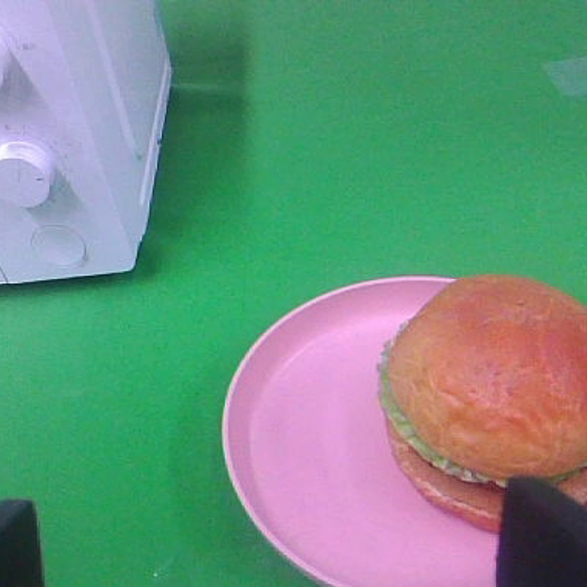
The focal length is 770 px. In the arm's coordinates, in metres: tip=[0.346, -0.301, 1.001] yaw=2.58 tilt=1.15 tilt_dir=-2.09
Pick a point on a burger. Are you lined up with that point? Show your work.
Burger: pixel (504, 378)
Spot straight below the gripper: below the picture
Gap right in the picture: about 0.096 m
Gap up in the picture: about 0.153 m
Picture right, in the arm's axes = (cos(yaw), sin(yaw)) = (cos(2.58), sin(2.58)) = (-0.846, 0.533)
Picture up, in the arm's axes = (-sin(yaw), cos(yaw)) = (-0.533, -0.846)
Move = gap right * picture right + gap up * picture up = 0.096 * (-0.846, 0.533) + 0.153 * (-0.533, -0.846) = (-0.163, -0.078) m
Goal = tip + move = (0.346, -0.301) + (-0.163, -0.078) = (0.183, -0.379) m
Distance to move = sqrt((-0.163)^2 + (-0.078)^2) = 0.181 m
Lined up (within 0.02 m)? 0.181 >= 0.02, so no
